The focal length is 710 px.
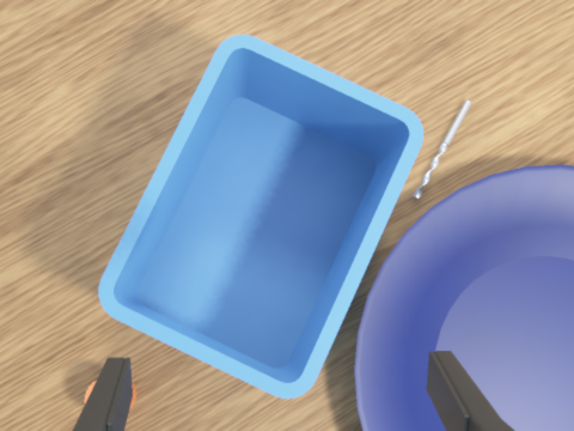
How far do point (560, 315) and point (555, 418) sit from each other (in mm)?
53

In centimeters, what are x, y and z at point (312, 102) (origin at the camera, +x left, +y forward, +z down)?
(-1.2, 34.0, -5.4)

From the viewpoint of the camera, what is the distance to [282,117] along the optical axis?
0.38 meters

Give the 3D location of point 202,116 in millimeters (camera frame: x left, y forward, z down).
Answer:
(38, 314, -44)

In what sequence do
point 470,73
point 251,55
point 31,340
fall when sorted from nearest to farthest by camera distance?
1. point 251,55
2. point 31,340
3. point 470,73

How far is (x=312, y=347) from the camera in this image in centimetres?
29.9

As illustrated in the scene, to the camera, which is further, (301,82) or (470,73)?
(470,73)

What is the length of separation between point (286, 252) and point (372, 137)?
0.07 meters

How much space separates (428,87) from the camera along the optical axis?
39.3 cm

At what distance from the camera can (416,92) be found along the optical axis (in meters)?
0.39

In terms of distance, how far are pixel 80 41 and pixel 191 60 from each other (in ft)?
0.20

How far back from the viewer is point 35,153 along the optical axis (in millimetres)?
372

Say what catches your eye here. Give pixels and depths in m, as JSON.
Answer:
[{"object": "plate", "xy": [511, 304], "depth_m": 0.377}, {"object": "bin", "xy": [262, 216], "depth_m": 0.374}]

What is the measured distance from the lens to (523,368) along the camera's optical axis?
37.3 centimetres

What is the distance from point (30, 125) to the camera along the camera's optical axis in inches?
14.73

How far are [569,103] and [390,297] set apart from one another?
152 millimetres

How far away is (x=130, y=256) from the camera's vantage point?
0.30m
